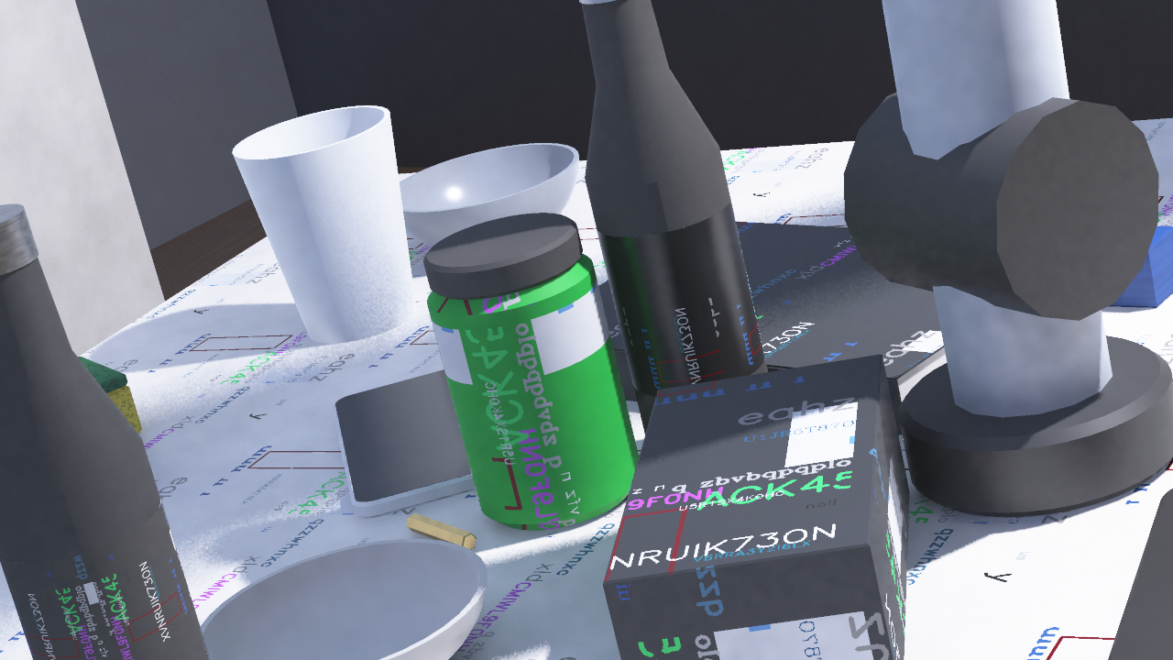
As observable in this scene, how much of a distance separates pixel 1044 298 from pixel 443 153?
4266 mm

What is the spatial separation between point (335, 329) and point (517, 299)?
1.187 feet

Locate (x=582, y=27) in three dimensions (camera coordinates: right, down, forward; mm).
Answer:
(-8, -591, 4796)

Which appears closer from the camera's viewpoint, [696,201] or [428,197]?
[696,201]

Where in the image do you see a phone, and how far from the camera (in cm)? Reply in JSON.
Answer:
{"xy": [401, 445], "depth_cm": 118.3}

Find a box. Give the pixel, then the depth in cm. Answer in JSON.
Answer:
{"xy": [766, 522], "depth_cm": 87.3}

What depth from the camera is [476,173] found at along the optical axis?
1.541 meters

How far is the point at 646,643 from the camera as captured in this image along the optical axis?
2.829 ft

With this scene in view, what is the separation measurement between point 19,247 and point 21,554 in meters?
0.107

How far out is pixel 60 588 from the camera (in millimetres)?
854

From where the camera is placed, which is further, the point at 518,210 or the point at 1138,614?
the point at 518,210

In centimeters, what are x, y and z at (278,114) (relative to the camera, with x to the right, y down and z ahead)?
(-67.0, -46.9, 534.7)

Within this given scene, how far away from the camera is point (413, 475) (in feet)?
3.752

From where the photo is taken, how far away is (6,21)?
1733 millimetres

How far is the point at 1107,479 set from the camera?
96.7 centimetres

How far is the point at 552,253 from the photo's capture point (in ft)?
3.394

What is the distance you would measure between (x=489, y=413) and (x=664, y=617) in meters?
0.215

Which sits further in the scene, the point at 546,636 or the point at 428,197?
the point at 428,197

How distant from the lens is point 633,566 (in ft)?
2.829
